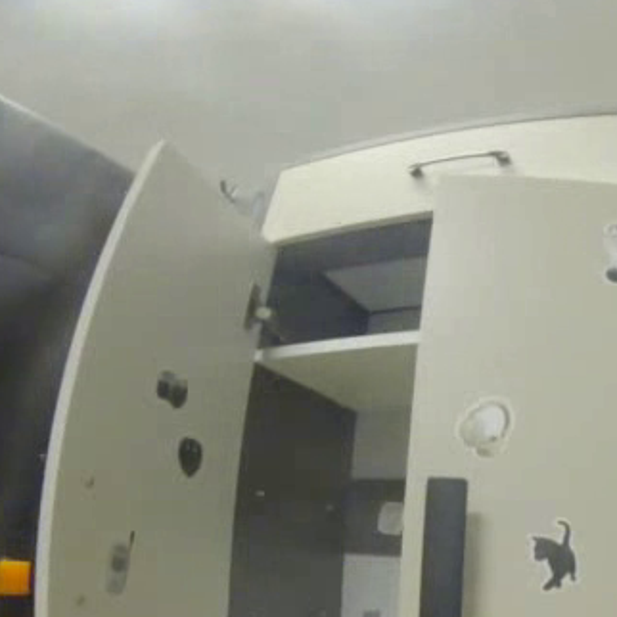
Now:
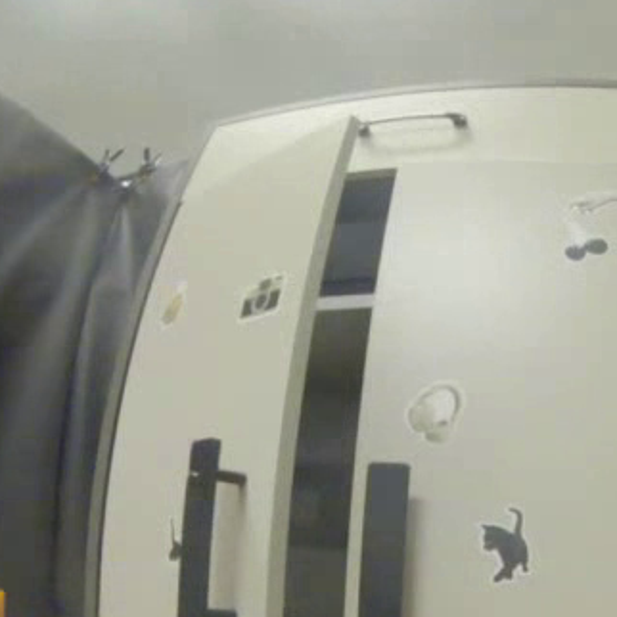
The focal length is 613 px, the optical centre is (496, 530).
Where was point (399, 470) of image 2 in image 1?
[457, 485]
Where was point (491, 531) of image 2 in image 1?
[541, 543]
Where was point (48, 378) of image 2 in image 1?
hidden
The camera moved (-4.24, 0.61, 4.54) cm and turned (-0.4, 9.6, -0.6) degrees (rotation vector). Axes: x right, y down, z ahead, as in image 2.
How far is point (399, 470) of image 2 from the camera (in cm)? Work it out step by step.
Same point in image 1: (457, 485)
Lens distortion: too large to triangulate
Estimated depth ~ 44.0 cm
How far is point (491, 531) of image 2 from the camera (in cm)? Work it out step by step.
Same point in image 1: (541, 543)
Lens distortion: small
Without the rotation = (541, 543) rotated by (0.4, -9.6, 0.6) degrees = (438, 539)
Parallax in x = 438 - 491 = -53 px
Pixels from centre = 438 - 496 = -58 px
Depth = (focal length * move right - pixels from centre * move ahead) / parallax = (613 * (-4.24) - (-58) * 4.54) / (-53) = (-2599.12 - (-263.32)) / (-53) = -2335.8 / (-53) = 44.1 cm
